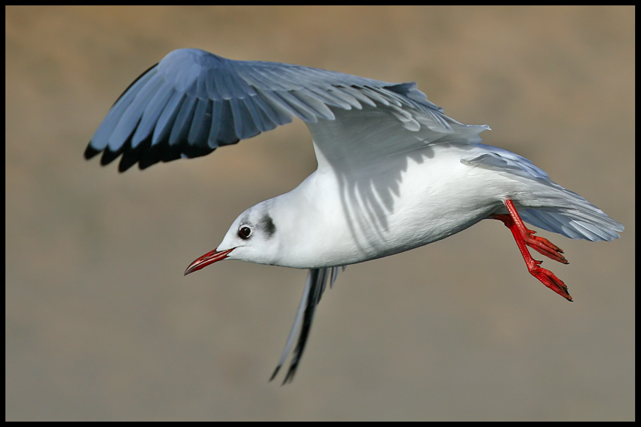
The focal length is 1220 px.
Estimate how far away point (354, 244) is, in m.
0.999
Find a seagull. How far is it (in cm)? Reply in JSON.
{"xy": [356, 170], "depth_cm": 98.7}
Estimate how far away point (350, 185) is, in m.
0.989
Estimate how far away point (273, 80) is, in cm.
86.8
